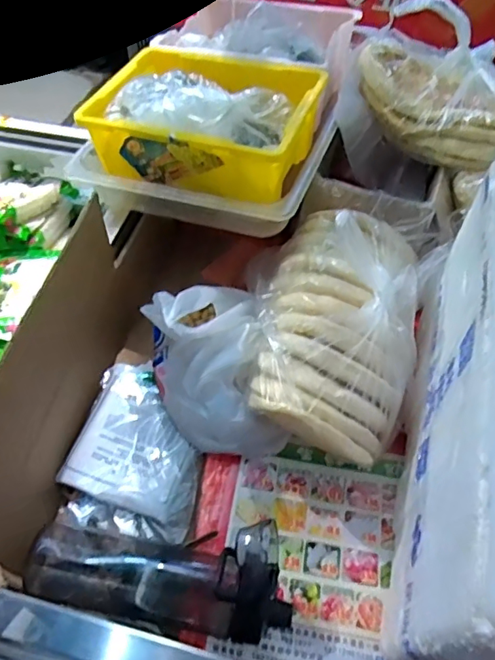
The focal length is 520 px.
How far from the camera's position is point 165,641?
422 mm

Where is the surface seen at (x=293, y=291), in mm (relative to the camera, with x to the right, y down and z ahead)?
(53, -45, 607)

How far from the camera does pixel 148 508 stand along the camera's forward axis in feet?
1.949

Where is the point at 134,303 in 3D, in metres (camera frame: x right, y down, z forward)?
(-0.164, -0.039, 0.753)

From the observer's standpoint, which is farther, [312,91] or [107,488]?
[312,91]

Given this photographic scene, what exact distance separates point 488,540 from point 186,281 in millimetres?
618

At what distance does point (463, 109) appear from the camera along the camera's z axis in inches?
27.79

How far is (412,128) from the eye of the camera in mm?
743

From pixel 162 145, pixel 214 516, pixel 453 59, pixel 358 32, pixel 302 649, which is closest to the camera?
pixel 302 649

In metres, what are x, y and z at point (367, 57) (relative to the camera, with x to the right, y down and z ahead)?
(0.176, -0.400, 0.758)

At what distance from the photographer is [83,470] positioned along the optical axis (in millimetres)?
612

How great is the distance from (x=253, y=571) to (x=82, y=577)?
204 millimetres

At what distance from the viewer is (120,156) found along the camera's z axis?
685 mm

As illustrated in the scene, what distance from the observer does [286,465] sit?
633 mm

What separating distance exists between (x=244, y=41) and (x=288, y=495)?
0.662m

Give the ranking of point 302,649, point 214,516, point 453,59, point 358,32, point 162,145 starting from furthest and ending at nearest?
point 358,32 > point 453,59 > point 162,145 > point 214,516 > point 302,649

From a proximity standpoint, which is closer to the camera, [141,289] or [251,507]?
[251,507]

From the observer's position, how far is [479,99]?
71.2cm

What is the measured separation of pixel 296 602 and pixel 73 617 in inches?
9.29

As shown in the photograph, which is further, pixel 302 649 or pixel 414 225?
pixel 414 225

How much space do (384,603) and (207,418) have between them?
0.892 ft

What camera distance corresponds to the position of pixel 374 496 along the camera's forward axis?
0.615 metres

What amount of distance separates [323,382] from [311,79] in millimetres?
415
